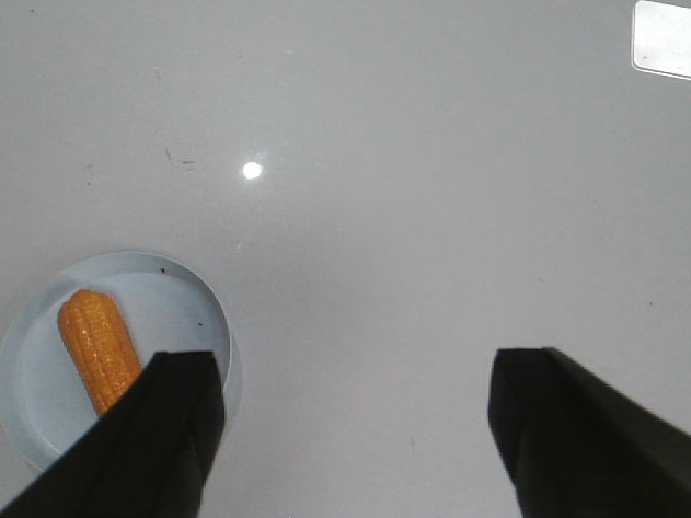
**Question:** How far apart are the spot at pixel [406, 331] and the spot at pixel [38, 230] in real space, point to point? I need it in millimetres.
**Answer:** 341

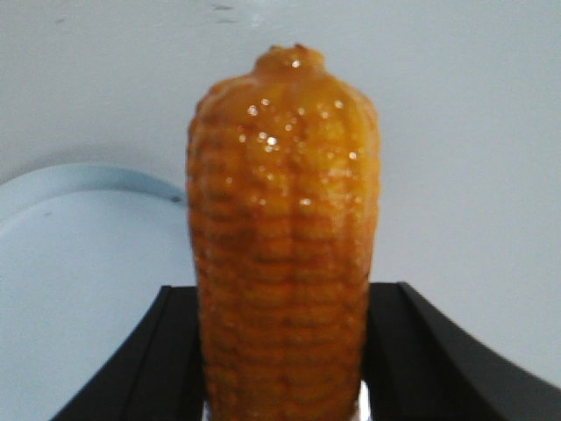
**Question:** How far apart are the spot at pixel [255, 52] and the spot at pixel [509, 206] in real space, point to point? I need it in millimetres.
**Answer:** 160

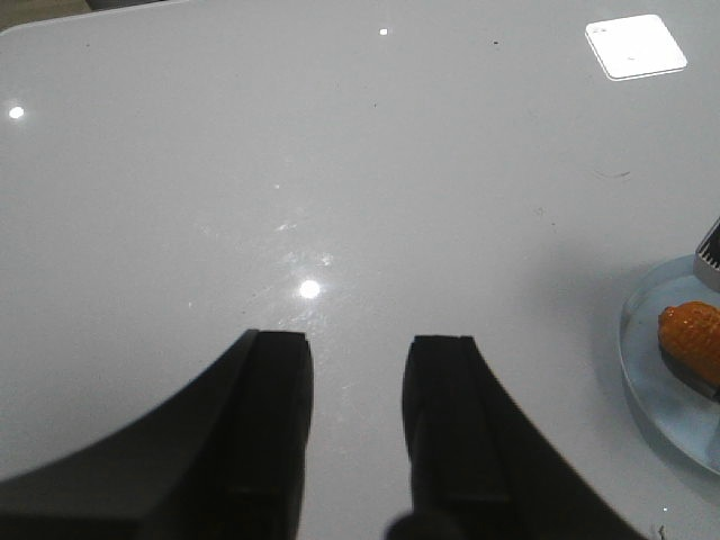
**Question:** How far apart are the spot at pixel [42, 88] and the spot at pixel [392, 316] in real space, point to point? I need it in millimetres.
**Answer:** 504

